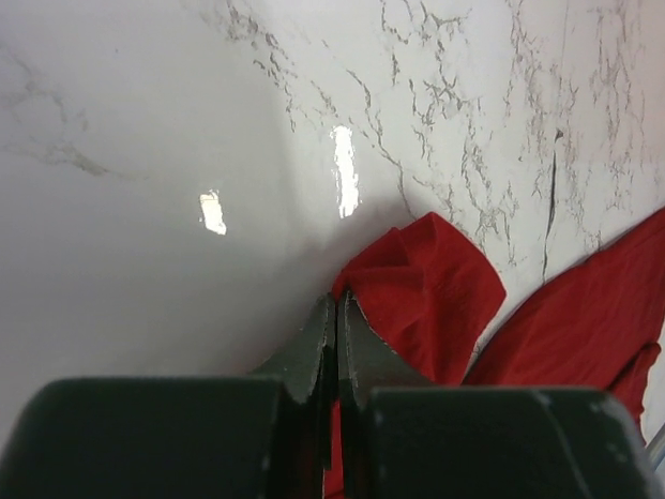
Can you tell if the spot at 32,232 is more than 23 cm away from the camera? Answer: Nope
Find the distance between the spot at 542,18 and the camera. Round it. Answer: About 19 cm
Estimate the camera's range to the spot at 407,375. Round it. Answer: About 8 cm
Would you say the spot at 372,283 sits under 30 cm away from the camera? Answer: Yep
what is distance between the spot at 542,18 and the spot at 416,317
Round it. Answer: About 15 cm
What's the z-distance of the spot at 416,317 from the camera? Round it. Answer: About 16 cm
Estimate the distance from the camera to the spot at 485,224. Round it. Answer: About 21 cm
